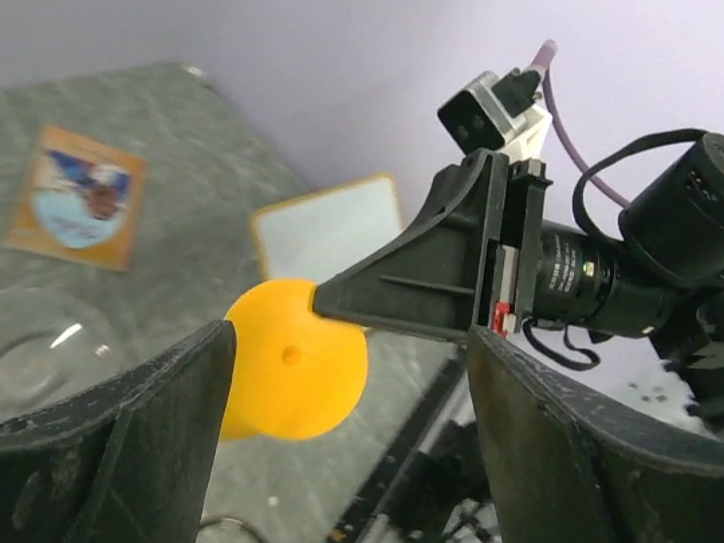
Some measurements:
1. the depth at point (319, 154) in centimeters?
approximately 92.5 centimetres
2. which is nearer, point (681, 71) or point (527, 141)
point (527, 141)
3. Tell me the distance from the viewpoint to point (2, 42). Give it in centimeters.
approximately 63.0 centimetres
